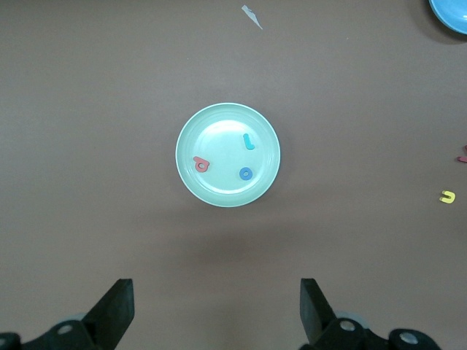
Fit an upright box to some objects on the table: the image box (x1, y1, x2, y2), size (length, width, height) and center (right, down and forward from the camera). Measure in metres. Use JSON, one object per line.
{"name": "mint green plate", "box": [176, 103, 280, 207], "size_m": [0.193, 0.192, 0.020], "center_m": [-0.010, -0.037, 0.547]}

